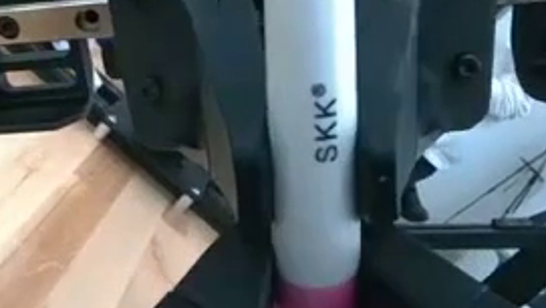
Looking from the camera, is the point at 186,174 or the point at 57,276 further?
the point at 186,174

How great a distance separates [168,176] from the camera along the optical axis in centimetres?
64.1

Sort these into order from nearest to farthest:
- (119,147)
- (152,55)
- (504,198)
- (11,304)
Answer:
(152,55), (11,304), (119,147), (504,198)

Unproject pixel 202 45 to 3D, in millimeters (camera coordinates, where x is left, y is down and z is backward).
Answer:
(11, -18, -104)

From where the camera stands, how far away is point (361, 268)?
0.089 m

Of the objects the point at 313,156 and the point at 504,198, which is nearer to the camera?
the point at 313,156

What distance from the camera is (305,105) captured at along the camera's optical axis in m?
0.081

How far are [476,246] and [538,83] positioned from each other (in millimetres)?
522

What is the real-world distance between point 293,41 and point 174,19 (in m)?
0.055

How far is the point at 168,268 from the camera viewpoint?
21.58 inches

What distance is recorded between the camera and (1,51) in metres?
0.167

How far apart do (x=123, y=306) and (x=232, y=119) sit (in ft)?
1.330

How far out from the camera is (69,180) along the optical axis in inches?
21.04

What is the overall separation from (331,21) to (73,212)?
45.9 centimetres

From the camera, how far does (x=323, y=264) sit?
86mm

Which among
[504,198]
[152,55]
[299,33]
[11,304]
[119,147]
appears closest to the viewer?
[299,33]

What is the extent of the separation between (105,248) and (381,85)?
0.439 meters

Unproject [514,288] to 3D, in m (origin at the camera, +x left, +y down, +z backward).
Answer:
(-0.245, 0.137, -0.674)

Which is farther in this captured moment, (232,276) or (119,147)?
(119,147)

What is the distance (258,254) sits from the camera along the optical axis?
87mm

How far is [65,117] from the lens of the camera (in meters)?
0.170

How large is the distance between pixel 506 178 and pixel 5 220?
473.9 centimetres

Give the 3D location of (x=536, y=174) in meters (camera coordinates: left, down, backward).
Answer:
(-1.877, 0.140, -4.704)
